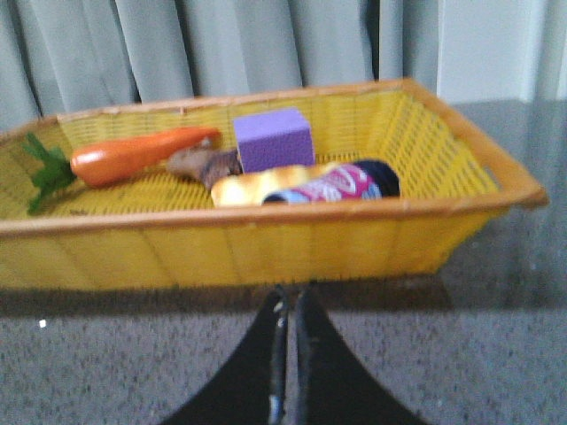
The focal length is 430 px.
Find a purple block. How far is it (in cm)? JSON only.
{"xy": [272, 139], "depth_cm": 33.9}
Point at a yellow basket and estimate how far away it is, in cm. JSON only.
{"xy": [152, 230], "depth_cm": 20.6}
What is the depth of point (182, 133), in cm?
43.1
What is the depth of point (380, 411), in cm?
6.4
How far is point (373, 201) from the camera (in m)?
0.189
